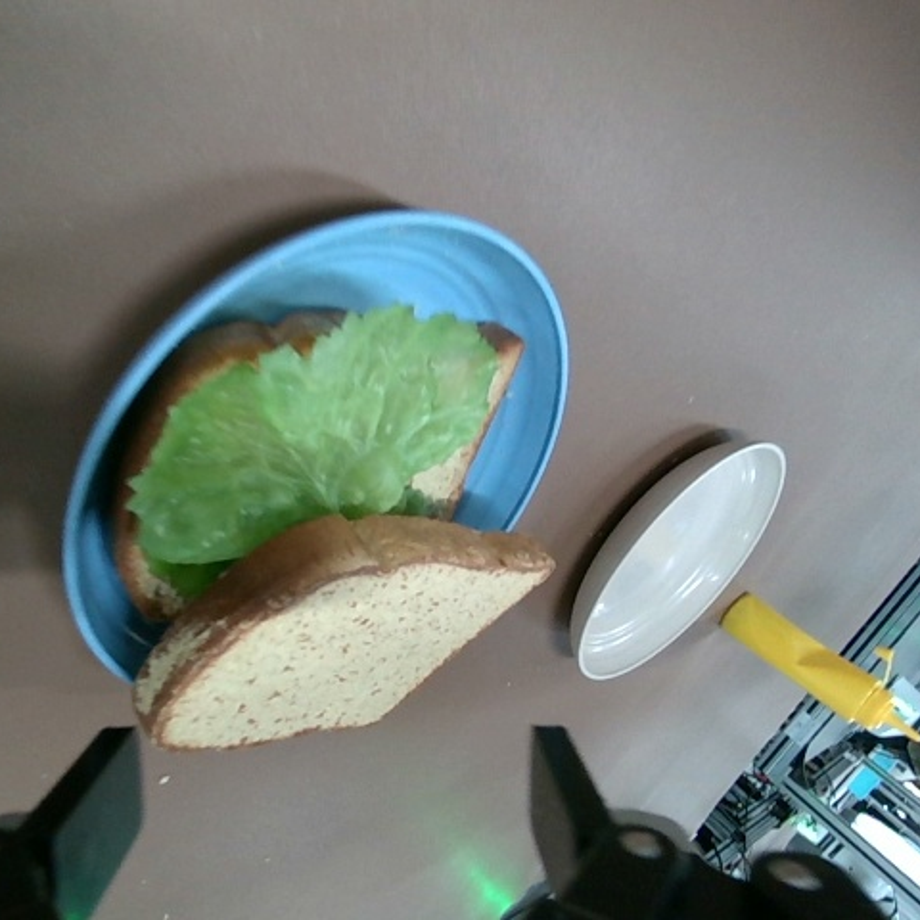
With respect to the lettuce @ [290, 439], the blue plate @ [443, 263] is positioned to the right in the frame.
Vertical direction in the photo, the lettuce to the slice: down.
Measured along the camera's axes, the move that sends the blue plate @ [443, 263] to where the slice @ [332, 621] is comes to 4 cm left, 11 cm down and 2 cm back.
